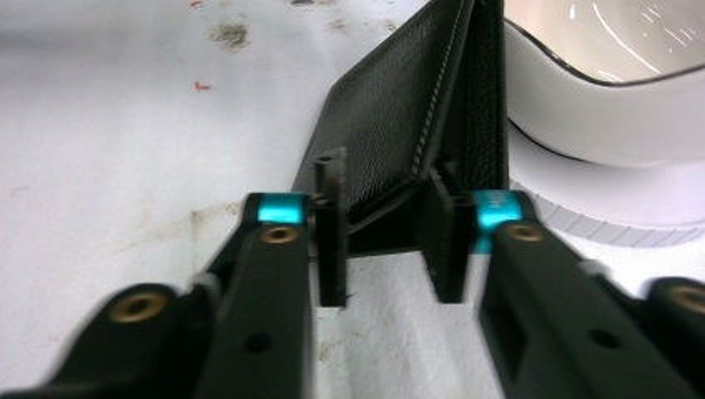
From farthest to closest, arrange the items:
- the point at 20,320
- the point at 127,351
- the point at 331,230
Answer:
the point at 20,320 > the point at 331,230 > the point at 127,351

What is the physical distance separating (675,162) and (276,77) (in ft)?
0.67

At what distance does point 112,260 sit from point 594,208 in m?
0.21

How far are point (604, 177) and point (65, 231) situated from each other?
25.1cm

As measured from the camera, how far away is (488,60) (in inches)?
5.02

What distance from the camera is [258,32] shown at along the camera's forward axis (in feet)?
0.82

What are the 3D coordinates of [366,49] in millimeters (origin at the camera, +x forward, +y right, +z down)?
(245, 10, -102)

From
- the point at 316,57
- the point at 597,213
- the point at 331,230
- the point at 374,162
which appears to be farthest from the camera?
the point at 316,57

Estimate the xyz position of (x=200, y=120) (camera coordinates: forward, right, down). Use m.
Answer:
(0.201, -0.085, -0.044)

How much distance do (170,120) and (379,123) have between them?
135 millimetres

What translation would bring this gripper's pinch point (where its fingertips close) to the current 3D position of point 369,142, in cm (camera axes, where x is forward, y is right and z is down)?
(1.1, -0.3, -2.6)

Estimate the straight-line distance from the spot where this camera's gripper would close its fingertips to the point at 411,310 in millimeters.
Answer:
54

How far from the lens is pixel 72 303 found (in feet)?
0.47

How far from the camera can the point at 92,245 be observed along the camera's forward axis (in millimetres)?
157

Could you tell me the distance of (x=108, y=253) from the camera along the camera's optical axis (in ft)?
0.51

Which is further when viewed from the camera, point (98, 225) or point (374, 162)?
point (98, 225)

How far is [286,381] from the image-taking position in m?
0.04

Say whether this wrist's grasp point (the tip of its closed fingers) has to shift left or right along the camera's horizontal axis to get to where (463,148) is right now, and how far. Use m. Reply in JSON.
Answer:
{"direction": "right", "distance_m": 0.025}

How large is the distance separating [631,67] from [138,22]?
1.015 feet

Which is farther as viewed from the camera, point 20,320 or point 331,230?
point 20,320

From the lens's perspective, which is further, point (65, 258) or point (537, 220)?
point (65, 258)

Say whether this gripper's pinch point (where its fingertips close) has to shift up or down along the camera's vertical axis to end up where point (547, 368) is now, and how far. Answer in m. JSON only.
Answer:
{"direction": "down", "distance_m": 0.020}

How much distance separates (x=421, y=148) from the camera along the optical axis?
95mm

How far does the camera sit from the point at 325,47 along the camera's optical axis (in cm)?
24.4

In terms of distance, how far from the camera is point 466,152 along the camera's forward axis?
0.360 ft

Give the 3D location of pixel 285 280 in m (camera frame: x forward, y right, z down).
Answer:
(0.063, -0.012, 0.014)

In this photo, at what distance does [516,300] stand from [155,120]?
203 mm
